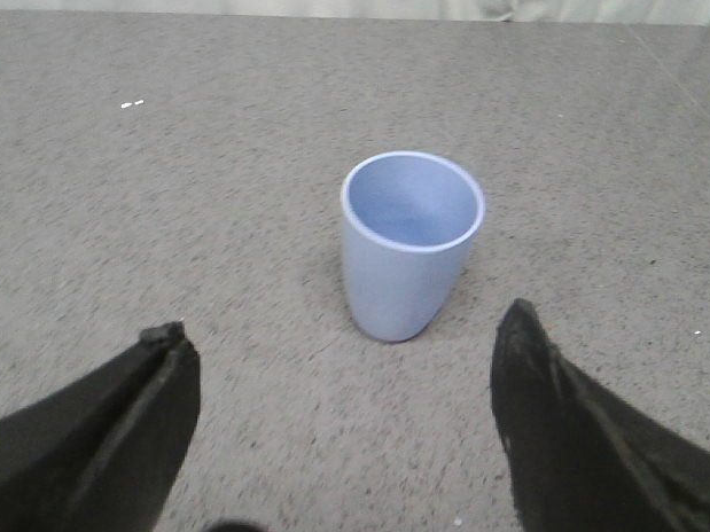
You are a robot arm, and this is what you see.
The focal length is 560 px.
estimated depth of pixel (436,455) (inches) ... 13
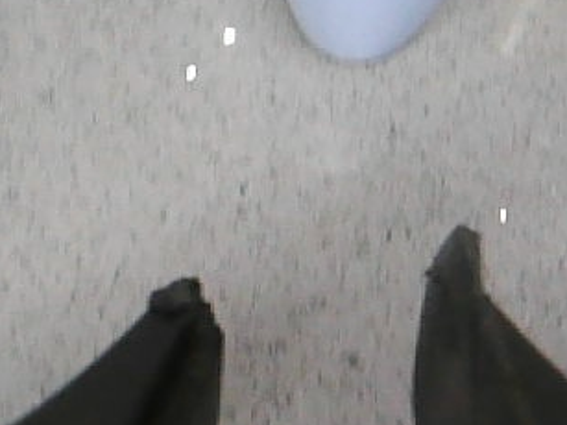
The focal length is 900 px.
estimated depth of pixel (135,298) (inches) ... 14
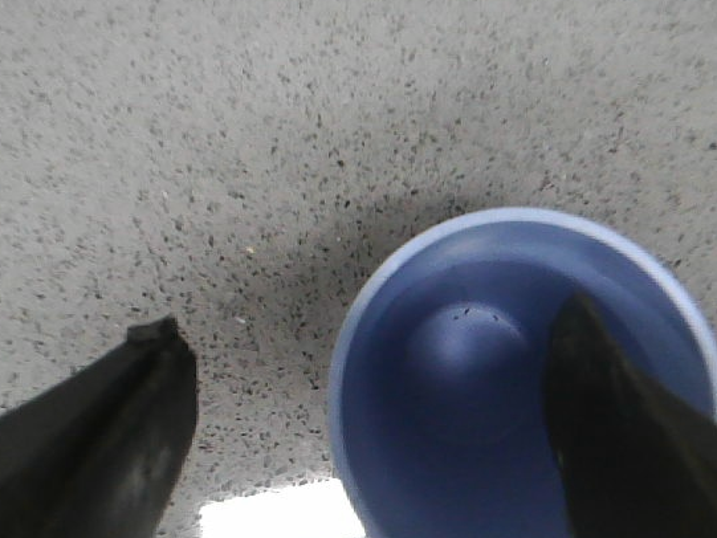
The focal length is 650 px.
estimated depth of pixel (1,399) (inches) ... 10
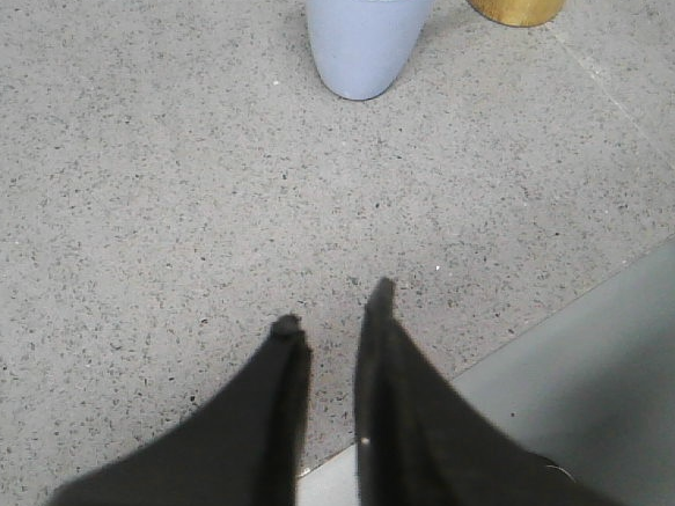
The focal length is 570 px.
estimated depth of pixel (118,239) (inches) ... 13
